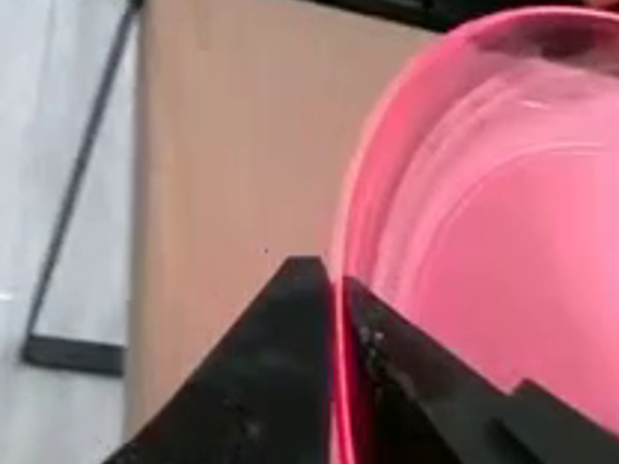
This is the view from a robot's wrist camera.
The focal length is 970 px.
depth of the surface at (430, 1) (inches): 19.8
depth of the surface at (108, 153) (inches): 14.5
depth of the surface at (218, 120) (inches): 6.8
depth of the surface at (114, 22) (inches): 16.8
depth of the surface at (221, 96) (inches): 7.0
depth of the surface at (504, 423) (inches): 2.8
